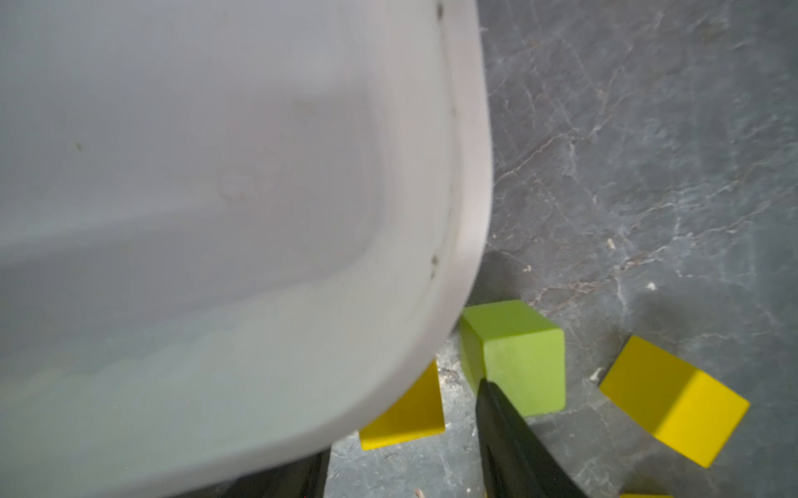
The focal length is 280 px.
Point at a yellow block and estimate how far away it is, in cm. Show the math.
Location: (674, 400)
Endpoints: (650, 432), (693, 366)
Apparent span = √((693 − 650)² + (432 − 366)²) = 79 px
Physical span ≈ 2.9 cm
Depth = focal length × physical span ÷ apparent span = 280 × 2.9 ÷ 79 = 10.3 cm
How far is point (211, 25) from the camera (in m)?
0.098
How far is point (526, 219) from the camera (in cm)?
12.0
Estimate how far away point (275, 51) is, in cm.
10.1
